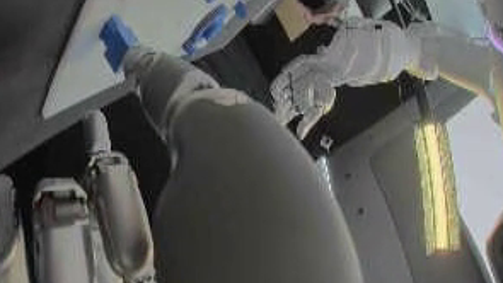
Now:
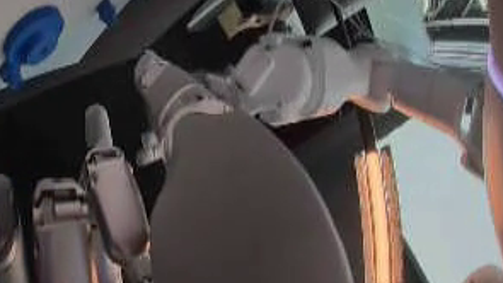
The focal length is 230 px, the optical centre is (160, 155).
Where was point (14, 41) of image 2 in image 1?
[206, 25]
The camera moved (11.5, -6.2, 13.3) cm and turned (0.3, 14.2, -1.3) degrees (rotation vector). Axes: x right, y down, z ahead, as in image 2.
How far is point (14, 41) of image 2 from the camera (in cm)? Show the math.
Same point in image 1: (206, 25)
Lens distortion: too large to triangulate
Depth by eye ~ 16.1 cm
